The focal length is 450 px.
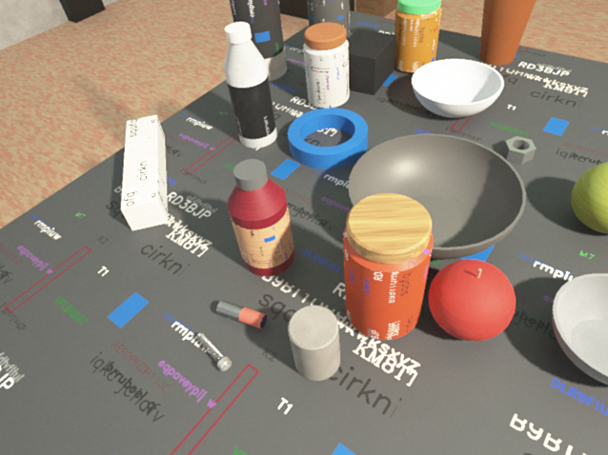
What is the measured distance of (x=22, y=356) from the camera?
0.446m

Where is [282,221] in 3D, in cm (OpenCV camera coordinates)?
(-2.1, -0.6, 44.2)

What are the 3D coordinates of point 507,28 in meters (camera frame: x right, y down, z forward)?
(0.311, -0.305, 0.690)

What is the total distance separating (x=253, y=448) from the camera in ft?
1.208

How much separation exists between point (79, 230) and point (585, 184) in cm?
57.9

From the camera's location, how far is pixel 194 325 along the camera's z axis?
0.453 metres

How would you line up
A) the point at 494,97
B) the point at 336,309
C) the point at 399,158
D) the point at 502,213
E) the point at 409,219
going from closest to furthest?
the point at 409,219, the point at 336,309, the point at 502,213, the point at 399,158, the point at 494,97

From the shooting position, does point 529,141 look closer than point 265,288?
No

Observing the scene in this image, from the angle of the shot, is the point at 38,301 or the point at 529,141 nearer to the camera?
the point at 38,301

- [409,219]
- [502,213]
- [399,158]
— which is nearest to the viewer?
[409,219]

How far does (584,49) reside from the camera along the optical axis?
90.44 inches

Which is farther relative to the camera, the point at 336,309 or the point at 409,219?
the point at 336,309

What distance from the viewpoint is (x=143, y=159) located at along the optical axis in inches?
23.04

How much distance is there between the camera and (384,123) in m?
0.659

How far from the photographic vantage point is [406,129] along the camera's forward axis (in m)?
0.643

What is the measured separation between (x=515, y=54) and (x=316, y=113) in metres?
0.360

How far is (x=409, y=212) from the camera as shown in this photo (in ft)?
1.165

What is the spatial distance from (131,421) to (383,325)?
0.773ft

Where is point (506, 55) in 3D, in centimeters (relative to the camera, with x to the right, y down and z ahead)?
(32.6, -27.7, 72.7)

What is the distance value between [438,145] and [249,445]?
15.32 inches

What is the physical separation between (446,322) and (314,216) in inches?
8.32

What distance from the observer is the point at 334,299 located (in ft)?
1.508

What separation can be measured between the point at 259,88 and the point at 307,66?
0.111 m
